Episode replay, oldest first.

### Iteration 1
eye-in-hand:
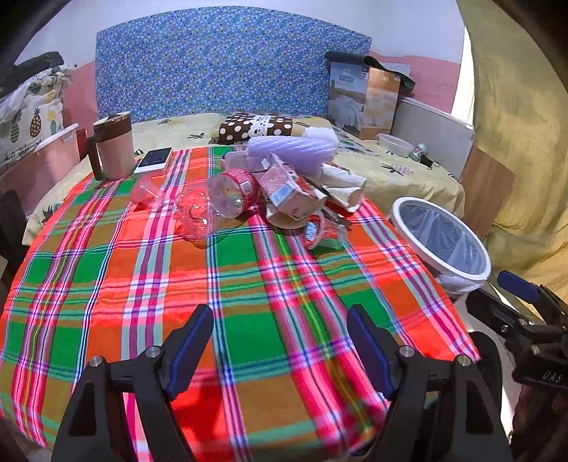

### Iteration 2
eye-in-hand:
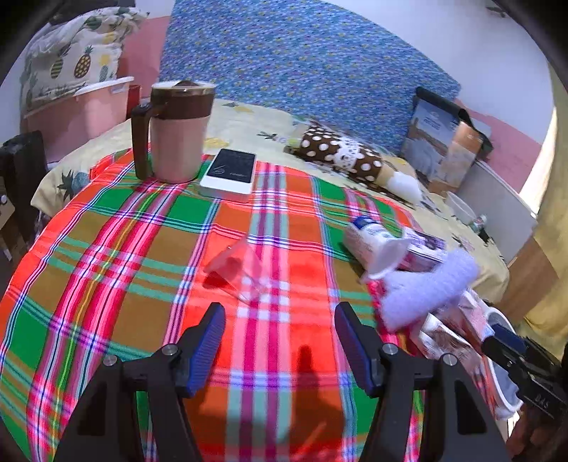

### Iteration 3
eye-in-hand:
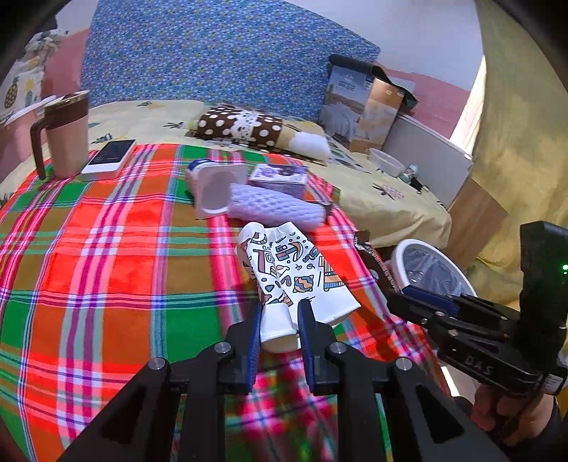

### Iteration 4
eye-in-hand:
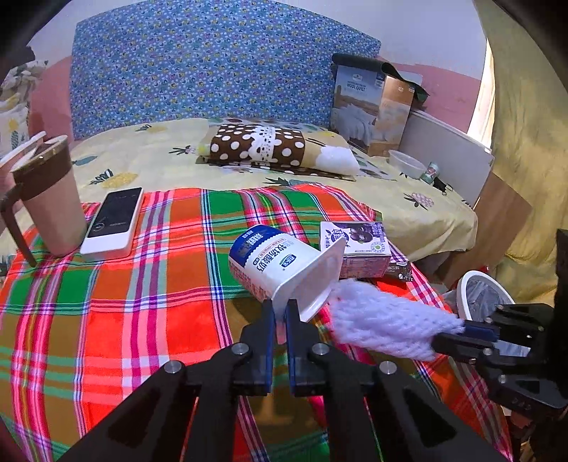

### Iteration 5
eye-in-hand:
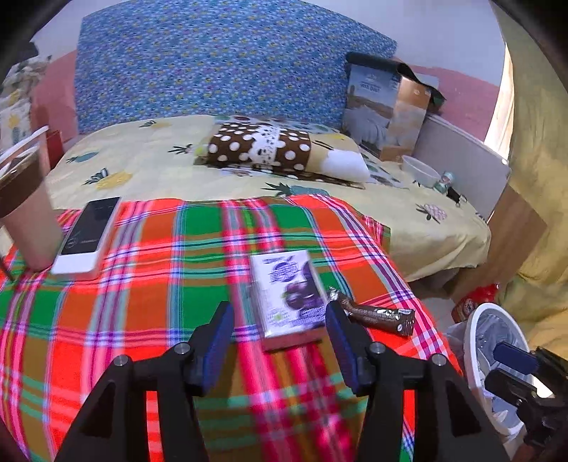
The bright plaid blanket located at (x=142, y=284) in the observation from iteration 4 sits seven inches from the camera.
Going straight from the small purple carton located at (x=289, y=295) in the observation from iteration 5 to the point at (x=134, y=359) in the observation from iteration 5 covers five inches.
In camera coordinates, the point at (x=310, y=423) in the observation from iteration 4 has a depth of five inches.
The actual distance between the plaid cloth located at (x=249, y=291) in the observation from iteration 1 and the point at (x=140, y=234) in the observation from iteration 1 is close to six inches.
